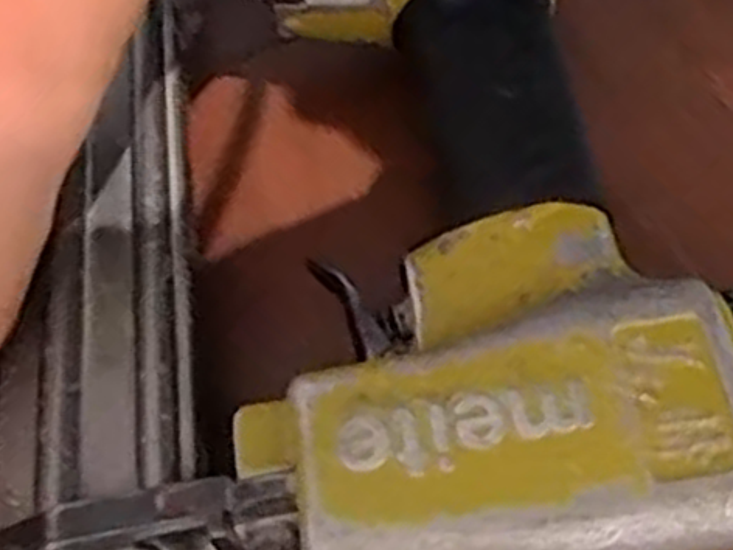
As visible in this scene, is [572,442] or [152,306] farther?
[152,306]

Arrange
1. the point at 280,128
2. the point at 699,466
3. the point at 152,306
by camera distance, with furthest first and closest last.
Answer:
the point at 280,128 → the point at 152,306 → the point at 699,466

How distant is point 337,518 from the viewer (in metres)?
0.194

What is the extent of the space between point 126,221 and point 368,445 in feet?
0.313

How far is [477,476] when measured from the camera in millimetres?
193

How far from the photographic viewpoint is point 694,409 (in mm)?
196

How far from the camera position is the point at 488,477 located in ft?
0.632

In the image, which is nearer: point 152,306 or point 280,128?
point 152,306

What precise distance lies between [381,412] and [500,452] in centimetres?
2.4

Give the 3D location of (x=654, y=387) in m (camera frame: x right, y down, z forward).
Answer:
(0.054, 0.021, 0.199)

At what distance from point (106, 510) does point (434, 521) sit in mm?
65

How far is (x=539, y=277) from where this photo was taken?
9.11 inches

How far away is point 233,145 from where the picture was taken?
31.2 centimetres

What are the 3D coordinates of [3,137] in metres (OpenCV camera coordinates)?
(-0.069, -0.027, 0.216)

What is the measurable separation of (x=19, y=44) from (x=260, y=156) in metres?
0.104

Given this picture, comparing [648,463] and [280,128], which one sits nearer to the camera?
[648,463]

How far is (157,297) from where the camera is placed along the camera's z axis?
24.3 centimetres

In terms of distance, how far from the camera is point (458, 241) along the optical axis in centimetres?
24.2

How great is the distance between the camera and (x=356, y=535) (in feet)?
0.633

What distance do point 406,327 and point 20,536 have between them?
8.8 cm

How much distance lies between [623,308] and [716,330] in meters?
0.018

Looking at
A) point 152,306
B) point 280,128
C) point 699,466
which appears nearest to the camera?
point 699,466

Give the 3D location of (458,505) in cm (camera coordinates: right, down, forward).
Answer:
(1.7, 4.1, 19.1)
